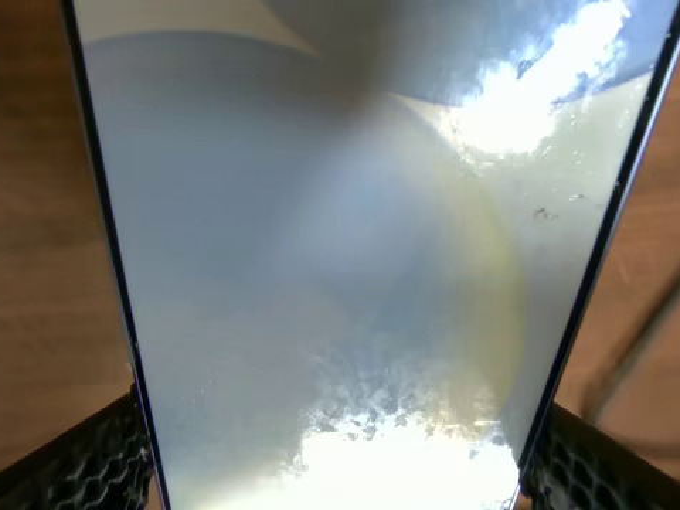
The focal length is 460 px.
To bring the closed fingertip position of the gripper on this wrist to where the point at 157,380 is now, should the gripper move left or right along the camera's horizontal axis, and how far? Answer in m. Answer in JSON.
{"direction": "left", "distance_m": 0.031}

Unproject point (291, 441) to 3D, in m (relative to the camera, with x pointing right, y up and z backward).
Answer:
(-0.009, -0.034, -0.084)

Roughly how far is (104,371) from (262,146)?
123 mm

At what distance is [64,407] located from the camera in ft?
0.531

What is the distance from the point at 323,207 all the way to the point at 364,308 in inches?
0.69

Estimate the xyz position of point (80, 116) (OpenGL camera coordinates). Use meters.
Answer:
(-0.051, 0.027, -0.089)

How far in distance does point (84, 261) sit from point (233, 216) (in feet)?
0.234

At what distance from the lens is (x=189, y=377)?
3.06 inches

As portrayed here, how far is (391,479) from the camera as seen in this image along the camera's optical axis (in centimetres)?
8.9

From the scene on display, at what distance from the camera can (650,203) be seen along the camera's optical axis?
12.5 cm

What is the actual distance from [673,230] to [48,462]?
160 millimetres

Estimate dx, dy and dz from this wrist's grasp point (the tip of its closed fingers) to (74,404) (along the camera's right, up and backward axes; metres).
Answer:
(-0.093, -0.019, -0.066)

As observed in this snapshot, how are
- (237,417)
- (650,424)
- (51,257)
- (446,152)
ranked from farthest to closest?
(650,424) → (51,257) → (237,417) → (446,152)

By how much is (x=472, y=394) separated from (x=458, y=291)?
2.1 centimetres

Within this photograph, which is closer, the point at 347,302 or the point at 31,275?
the point at 347,302

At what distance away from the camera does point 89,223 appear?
4.22 inches

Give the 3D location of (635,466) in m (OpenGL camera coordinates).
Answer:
(0.042, -0.030, -0.065)

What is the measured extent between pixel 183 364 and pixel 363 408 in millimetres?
31

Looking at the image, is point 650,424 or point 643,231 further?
point 650,424

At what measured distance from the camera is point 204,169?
6.2cm

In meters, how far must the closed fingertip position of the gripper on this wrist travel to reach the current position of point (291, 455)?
0.013

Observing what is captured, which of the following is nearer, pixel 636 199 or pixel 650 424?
pixel 636 199

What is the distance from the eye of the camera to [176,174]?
0.062m

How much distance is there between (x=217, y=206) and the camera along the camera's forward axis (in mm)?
64

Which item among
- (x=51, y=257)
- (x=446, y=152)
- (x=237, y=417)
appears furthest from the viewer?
(x=51, y=257)

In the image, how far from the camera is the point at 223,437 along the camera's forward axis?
3.30 inches

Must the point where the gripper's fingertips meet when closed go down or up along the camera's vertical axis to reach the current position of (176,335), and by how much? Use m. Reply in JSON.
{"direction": "up", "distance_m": 0.021}
